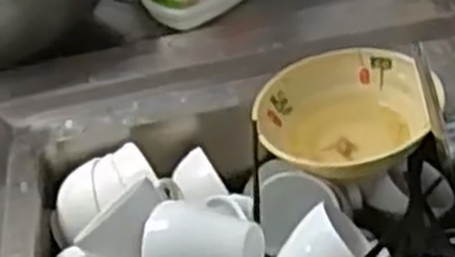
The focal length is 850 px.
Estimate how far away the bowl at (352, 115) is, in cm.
85.1
